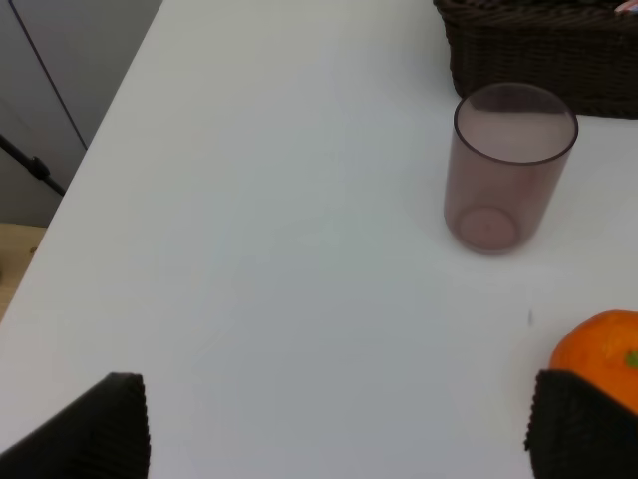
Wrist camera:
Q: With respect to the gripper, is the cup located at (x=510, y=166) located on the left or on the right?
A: Right!
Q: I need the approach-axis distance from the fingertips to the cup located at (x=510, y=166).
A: I'd say 225 mm.
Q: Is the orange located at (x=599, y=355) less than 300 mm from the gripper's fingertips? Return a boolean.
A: true
